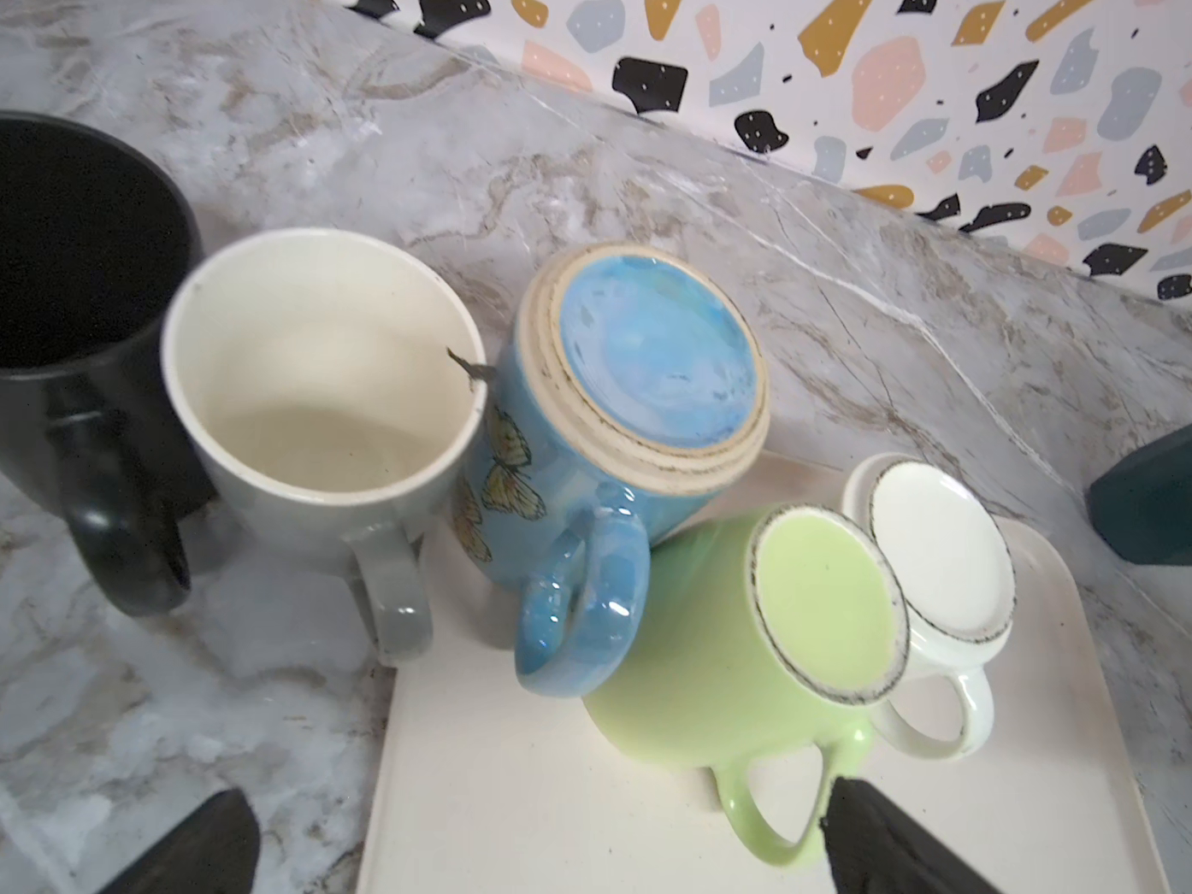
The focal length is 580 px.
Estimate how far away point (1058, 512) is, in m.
0.388
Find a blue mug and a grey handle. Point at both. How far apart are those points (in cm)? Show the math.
Blue mug: at (627, 398), depth ≈ 15.6 cm
Grey handle: at (387, 562), depth ≈ 14.9 cm
Gap across the image ≈ 7.5 cm
Depth gap = 15.6 - 14.9 = 0.7 cm
Distance = √(gap across the image² + depth gap²) = √(7.5² + 0.7²) = 7.5 cm
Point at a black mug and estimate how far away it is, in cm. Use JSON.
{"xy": [0, 245], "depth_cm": 16.4}
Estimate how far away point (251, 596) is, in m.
0.216
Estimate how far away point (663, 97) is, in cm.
43.5
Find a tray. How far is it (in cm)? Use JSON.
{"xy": [552, 858], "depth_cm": 21.0}
